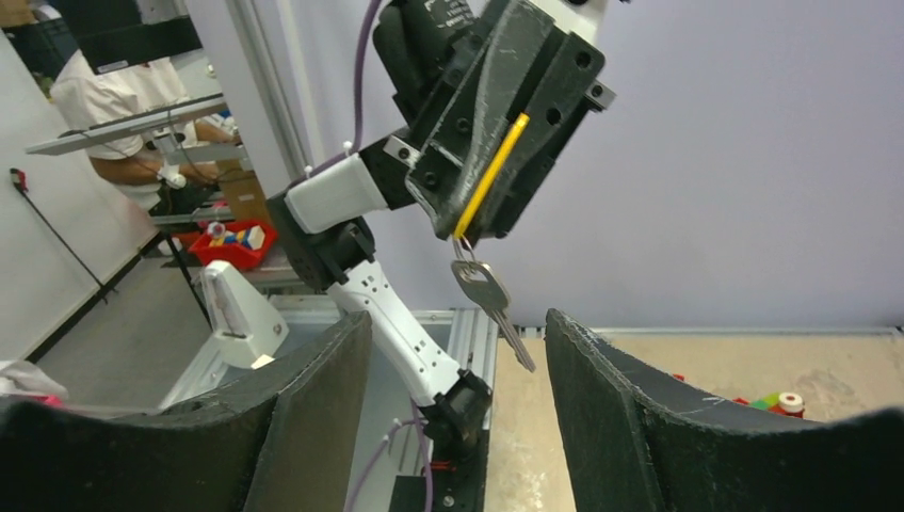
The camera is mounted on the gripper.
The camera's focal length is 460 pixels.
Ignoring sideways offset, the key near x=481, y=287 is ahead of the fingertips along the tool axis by 3 cm.
